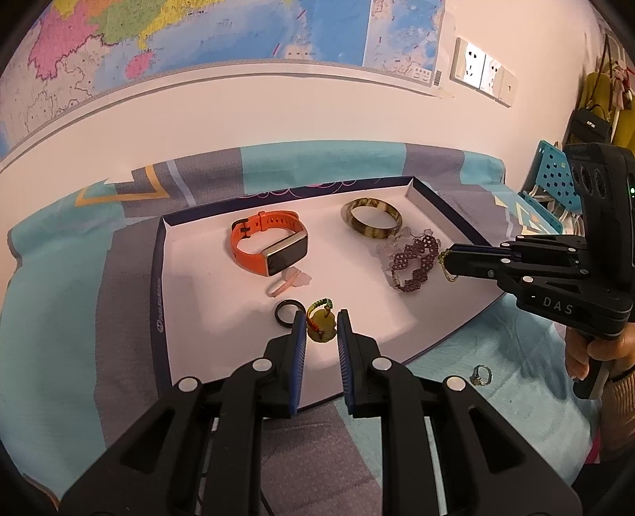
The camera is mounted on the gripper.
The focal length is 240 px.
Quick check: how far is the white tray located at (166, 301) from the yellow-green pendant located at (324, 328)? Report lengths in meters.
About 0.117 meters.
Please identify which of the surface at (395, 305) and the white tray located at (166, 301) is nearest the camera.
Looks like the white tray located at (166, 301).
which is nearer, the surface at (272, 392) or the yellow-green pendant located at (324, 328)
Closer: the surface at (272, 392)
